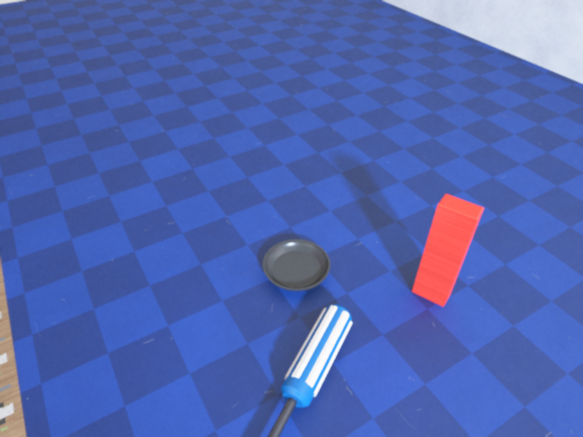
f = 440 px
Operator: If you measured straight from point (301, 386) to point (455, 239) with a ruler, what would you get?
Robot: 0.139 meters
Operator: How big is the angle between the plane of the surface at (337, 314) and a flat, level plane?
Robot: 7°
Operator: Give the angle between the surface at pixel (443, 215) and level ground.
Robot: 90°
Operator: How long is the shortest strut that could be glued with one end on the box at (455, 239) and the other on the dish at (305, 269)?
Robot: 0.066 meters
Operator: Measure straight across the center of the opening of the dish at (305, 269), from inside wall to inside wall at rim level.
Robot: 0.052 meters
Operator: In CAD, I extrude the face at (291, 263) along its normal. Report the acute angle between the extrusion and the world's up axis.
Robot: 0°
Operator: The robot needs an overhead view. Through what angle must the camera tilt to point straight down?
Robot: 47°
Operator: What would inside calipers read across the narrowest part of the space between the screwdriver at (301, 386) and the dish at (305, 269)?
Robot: 0.024 meters
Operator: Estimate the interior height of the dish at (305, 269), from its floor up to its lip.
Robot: 0.007 meters
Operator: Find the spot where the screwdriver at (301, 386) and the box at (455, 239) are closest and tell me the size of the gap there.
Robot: 0.061 meters
